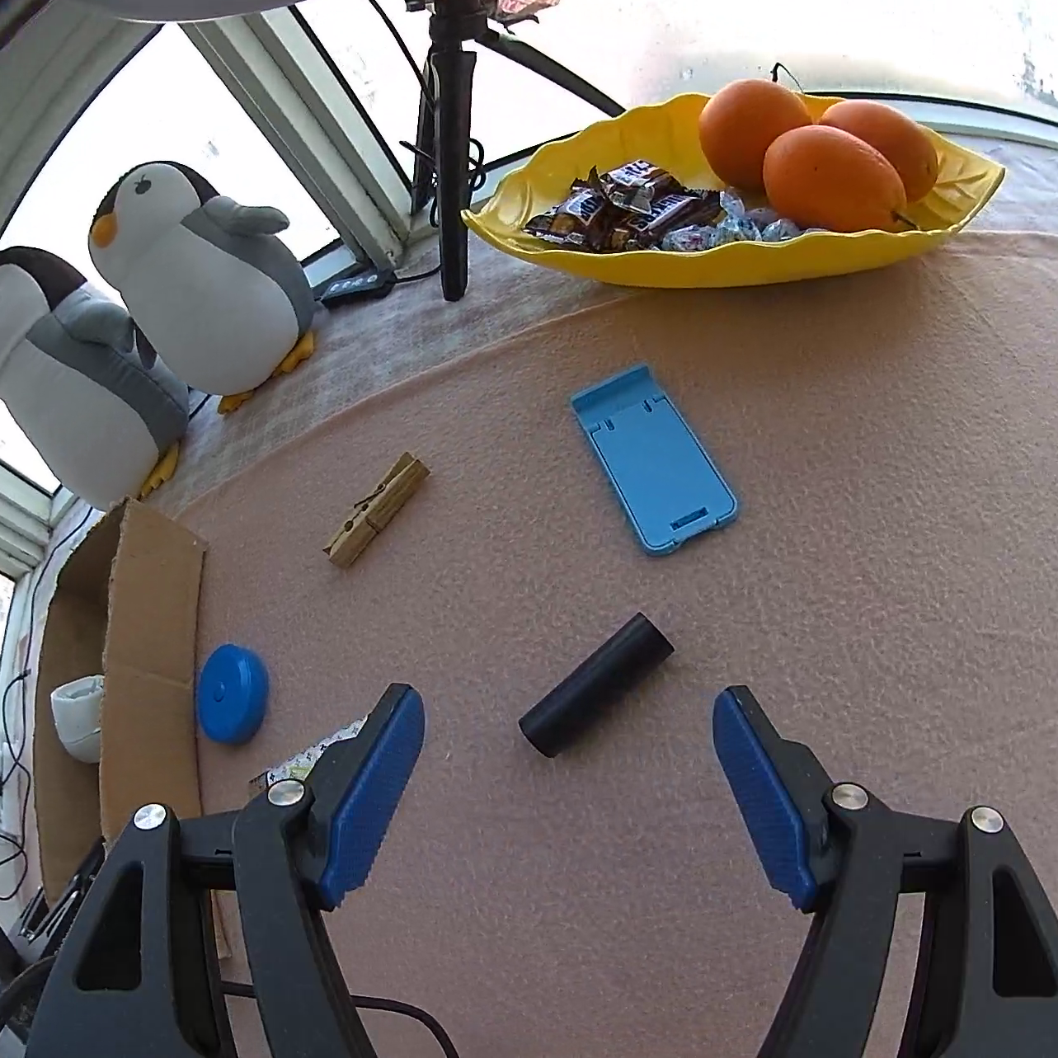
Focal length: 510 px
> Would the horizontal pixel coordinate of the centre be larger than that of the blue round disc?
yes
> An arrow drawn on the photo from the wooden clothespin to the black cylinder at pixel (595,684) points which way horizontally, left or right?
right
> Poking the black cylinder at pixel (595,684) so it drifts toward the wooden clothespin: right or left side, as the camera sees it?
right
